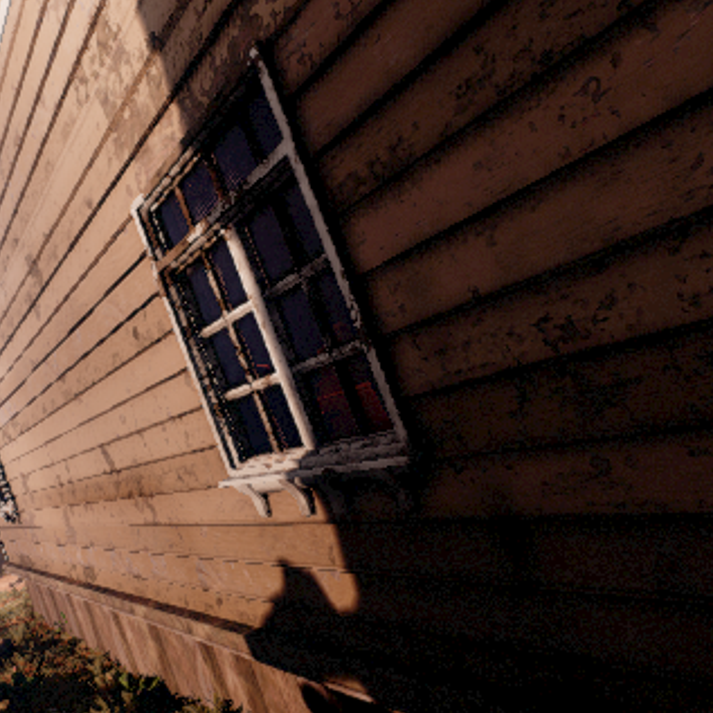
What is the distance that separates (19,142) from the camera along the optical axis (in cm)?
462

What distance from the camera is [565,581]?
218 cm

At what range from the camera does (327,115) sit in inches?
91.7

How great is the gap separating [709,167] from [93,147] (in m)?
3.09

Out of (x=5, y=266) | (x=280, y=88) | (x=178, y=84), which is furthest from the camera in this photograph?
(x=5, y=266)

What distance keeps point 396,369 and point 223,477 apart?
1.60 metres

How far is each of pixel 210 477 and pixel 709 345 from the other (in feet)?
8.85

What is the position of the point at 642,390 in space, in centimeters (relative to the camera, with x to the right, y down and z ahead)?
(64, 8, 184)

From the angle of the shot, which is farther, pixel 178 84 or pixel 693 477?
pixel 178 84

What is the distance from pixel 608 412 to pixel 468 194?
66 cm

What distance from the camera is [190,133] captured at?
2.90 meters

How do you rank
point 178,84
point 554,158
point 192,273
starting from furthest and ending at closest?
point 192,273 > point 178,84 > point 554,158

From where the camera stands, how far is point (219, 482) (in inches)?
139

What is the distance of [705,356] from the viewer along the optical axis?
1716 millimetres

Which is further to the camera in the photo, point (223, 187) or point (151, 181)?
point (151, 181)

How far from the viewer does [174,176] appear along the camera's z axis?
10.5 feet

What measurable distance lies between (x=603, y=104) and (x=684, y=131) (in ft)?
0.58

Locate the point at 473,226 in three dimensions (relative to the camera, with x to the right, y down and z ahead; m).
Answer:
(0.30, -0.35, 2.06)

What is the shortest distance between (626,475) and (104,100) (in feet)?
9.56

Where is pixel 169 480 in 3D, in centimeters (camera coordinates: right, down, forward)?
(-117, 77, 429)

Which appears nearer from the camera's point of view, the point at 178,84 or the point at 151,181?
the point at 178,84

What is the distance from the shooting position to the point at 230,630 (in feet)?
13.1

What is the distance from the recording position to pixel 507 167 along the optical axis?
6.28ft
